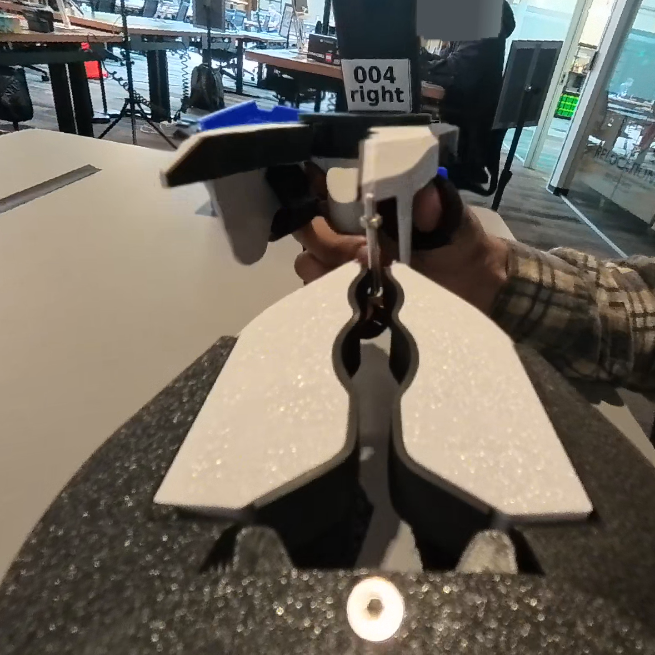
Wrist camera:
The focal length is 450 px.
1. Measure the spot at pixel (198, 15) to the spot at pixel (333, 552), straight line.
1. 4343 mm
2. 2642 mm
1
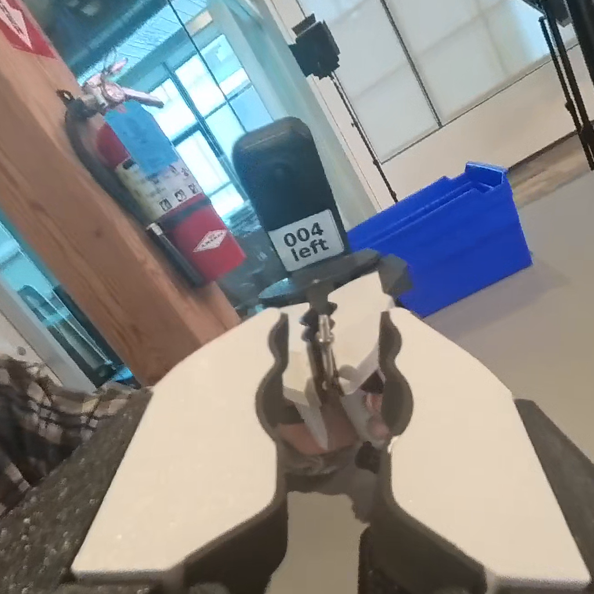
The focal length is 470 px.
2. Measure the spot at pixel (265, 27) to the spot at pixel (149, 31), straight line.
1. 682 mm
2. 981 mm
2
